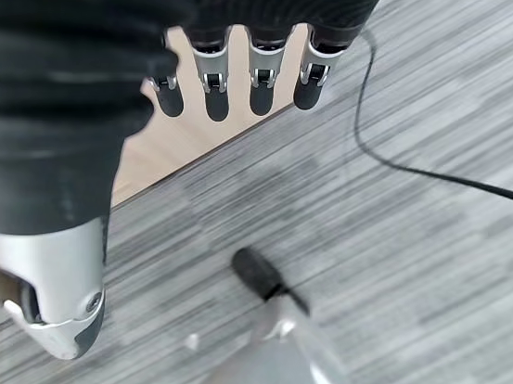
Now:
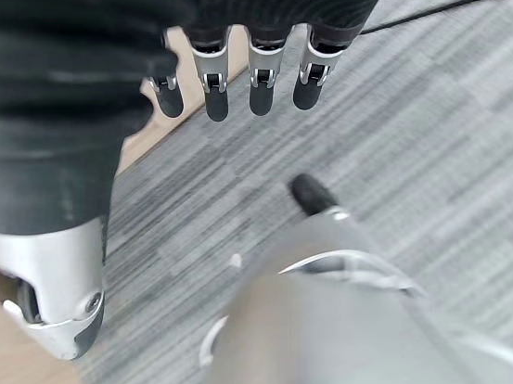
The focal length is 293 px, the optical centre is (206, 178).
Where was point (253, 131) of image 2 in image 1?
[236, 204]
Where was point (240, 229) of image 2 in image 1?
[203, 307]
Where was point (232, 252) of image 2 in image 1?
[189, 331]
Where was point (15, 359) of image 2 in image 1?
out of view
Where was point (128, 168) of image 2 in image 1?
hidden
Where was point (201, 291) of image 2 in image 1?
[150, 368]
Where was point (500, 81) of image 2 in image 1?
[499, 208]
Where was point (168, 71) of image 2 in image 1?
on the gripper
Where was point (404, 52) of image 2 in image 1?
[406, 154]
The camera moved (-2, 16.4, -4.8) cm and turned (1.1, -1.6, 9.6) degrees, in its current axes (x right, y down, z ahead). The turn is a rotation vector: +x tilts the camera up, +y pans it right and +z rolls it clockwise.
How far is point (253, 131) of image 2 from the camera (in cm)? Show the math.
Same point in image 1: (236, 204)
Lens distortion: small
Without the rotation = (236, 204) rotated by (-1.1, 1.6, -9.6) degrees = (249, 204)
Shift in y = 204 − 131 = 73 px
Pixels from centre = 204 − 178 = 26 px
Depth = (focal length × move down − pixels from centre × move ahead) ÷ shift = (293 × 16.4 − 26 × (-4.8)) ÷ 73 = (4805.2 − (-124.8)) ÷ 73 = 4930 ÷ 73 = 67.5 cm
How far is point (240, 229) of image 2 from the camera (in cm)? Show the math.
Same point in image 1: (203, 307)
Lens distortion: small
Without the rotation = (203, 307) rotated by (-1.1, 1.6, -9.6) degrees = (233, 312)
Shift in y = 312 − 229 = 83 px
Pixels from centre = 312 − 178 = 134 px
Depth = (focal length × move down − pixels from centre × move ahead) ÷ shift = (293 × 16.4 − 134 × (-4.8)) ÷ 83 = (4805.2 − (-643.2)) ÷ 83 = 5448.4 ÷ 83 = 65.6 cm
